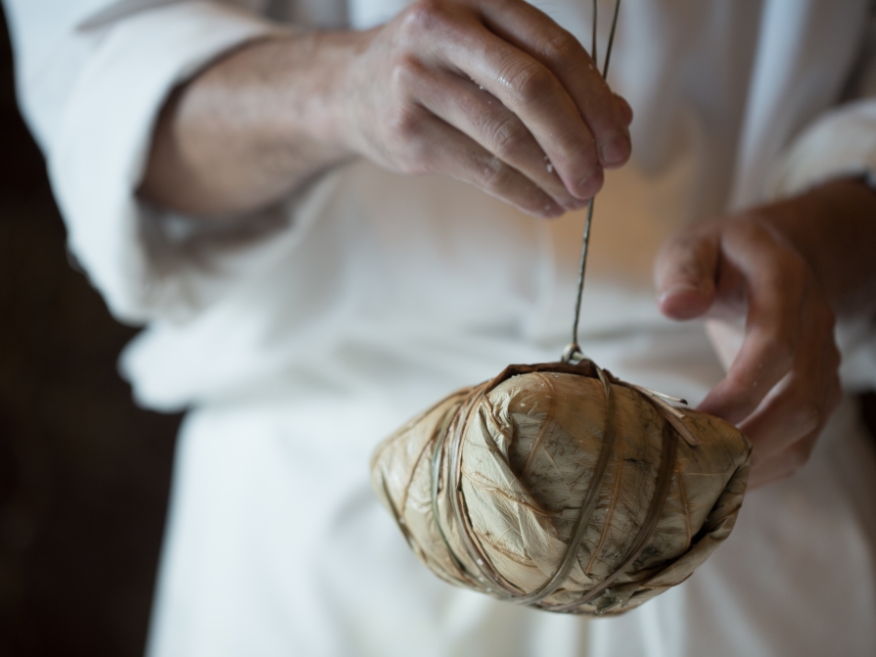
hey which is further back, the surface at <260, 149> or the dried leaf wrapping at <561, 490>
the surface at <260, 149>
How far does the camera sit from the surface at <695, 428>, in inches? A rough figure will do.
15in
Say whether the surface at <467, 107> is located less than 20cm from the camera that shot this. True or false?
false
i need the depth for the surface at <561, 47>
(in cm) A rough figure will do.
39cm
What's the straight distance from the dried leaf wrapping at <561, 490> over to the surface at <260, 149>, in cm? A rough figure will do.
27cm
